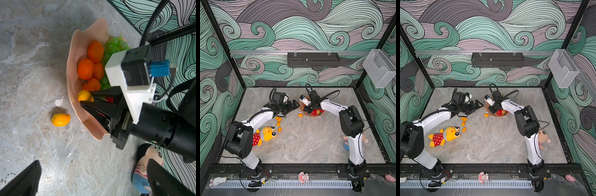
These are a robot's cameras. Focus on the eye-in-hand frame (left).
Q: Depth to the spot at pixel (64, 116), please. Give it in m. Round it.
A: Somewhere near 0.22 m.
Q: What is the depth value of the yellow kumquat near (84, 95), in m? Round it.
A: I'd estimate 0.21 m.
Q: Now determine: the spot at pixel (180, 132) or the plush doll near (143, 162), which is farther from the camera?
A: That's the plush doll near (143, 162).
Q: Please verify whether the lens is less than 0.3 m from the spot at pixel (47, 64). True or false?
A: true
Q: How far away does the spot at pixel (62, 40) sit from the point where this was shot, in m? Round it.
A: I'd estimate 0.24 m.
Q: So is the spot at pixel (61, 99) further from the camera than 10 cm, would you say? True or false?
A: true
